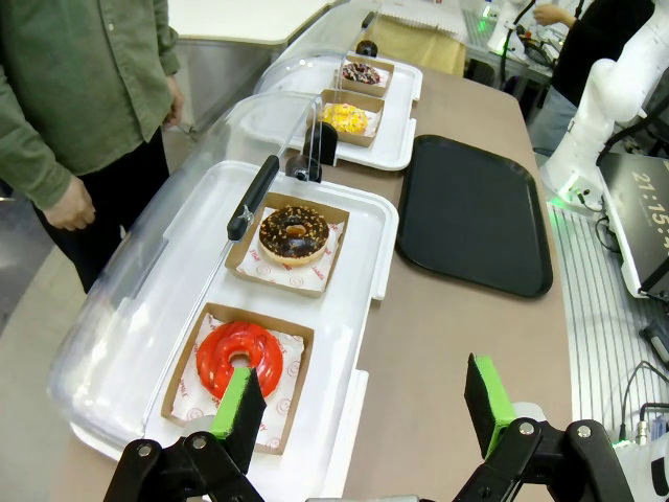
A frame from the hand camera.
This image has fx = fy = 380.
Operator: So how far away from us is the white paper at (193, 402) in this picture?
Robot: 36.5 cm.
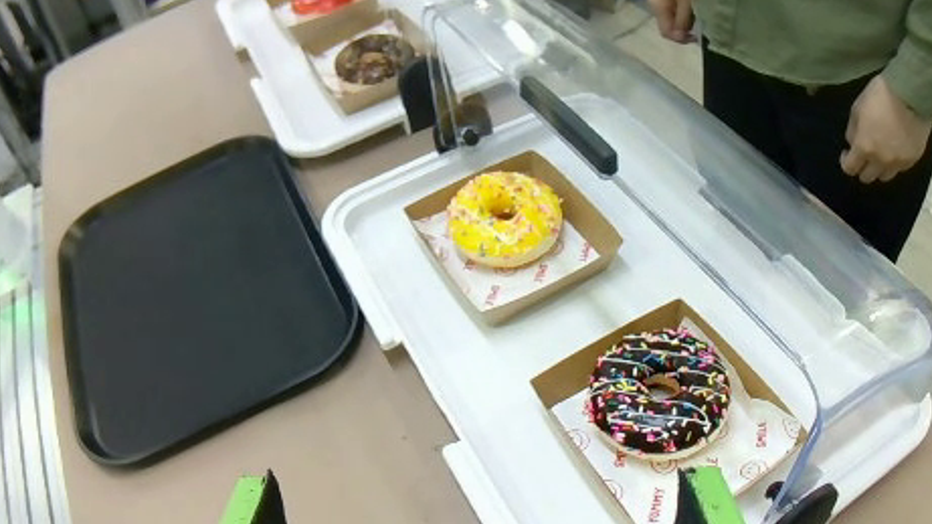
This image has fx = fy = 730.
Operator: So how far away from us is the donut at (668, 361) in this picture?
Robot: 47.4 cm.
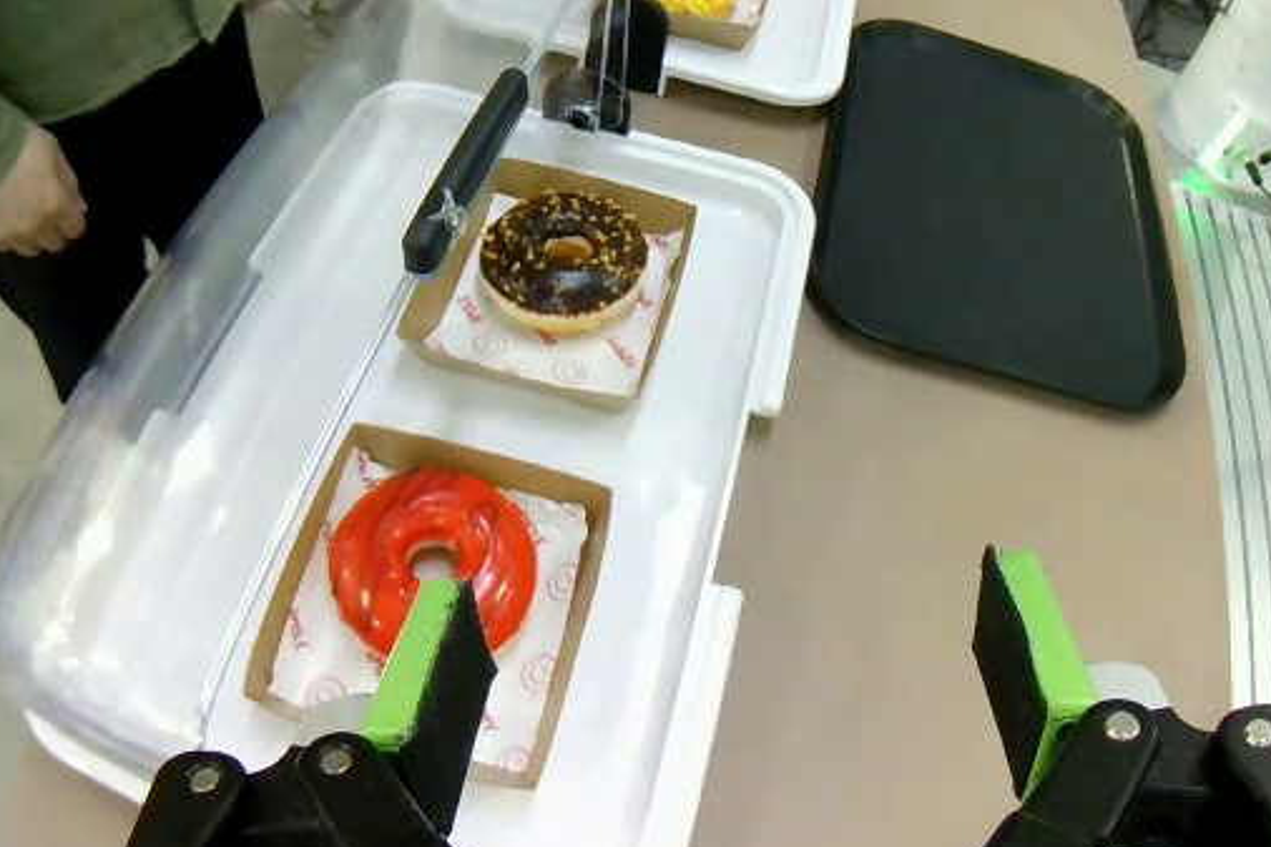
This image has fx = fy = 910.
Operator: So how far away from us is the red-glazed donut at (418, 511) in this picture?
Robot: 38.7 cm.
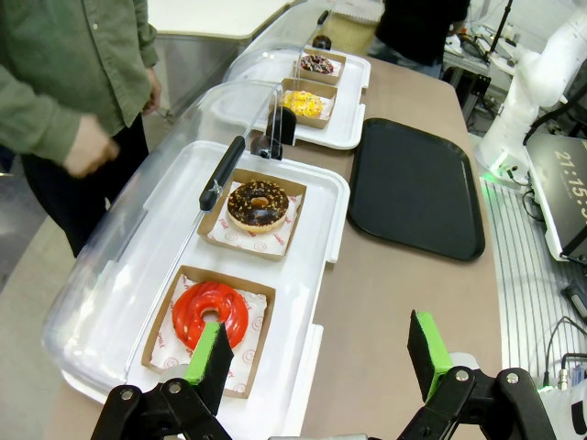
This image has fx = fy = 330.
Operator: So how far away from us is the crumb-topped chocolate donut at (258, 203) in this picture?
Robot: 50.4 cm.
